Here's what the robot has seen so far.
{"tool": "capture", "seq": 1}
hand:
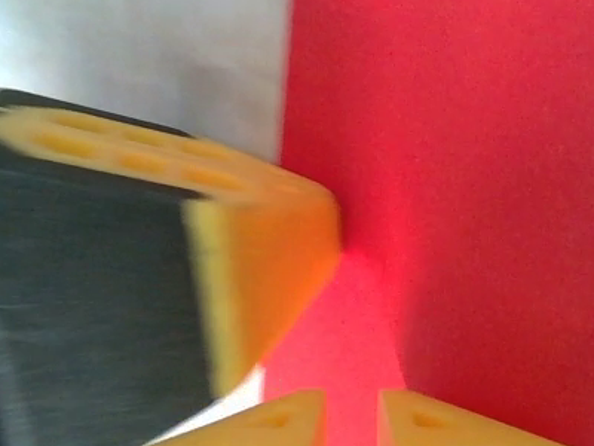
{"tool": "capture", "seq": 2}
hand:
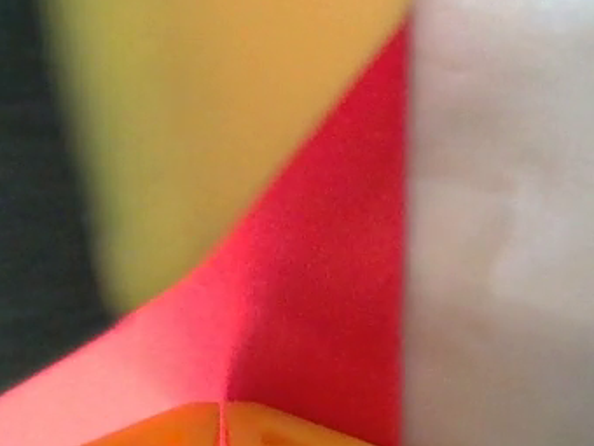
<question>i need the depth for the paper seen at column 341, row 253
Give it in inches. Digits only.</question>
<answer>3.0</answer>
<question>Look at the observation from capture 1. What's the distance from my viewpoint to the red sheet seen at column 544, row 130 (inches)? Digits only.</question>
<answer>3.5</answer>
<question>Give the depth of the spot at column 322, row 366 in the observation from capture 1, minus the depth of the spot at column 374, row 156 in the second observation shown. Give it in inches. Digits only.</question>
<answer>2.4</answer>
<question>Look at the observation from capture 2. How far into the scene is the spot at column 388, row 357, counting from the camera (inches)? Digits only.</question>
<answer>3.1</answer>
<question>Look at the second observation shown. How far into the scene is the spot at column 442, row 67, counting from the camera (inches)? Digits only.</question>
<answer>2.5</answer>
